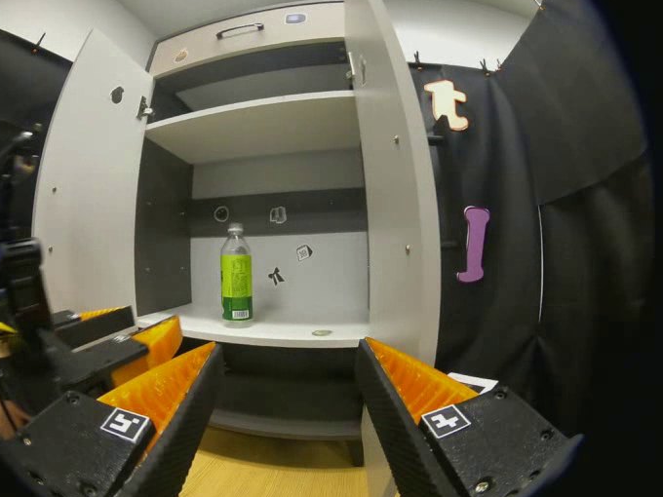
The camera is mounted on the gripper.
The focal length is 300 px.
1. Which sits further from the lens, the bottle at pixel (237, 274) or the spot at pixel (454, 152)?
The spot at pixel (454, 152).
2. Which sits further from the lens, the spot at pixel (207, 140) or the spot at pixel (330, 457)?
The spot at pixel (207, 140).
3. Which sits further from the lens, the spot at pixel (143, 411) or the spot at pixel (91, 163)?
The spot at pixel (91, 163).
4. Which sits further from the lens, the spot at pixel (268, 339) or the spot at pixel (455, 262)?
The spot at pixel (455, 262).
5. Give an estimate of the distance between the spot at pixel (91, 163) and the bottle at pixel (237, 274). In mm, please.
412mm.
